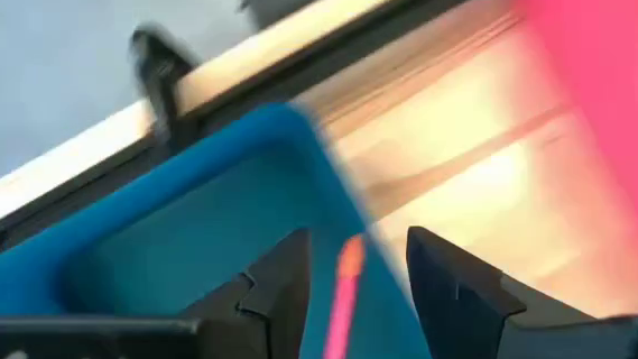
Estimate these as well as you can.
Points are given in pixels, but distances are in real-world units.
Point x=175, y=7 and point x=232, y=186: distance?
12.5 cm
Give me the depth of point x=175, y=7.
24.2 cm
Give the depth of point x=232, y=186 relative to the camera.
23.1 cm
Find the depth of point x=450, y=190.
23.3 cm
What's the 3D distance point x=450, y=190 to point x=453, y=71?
7.7 cm
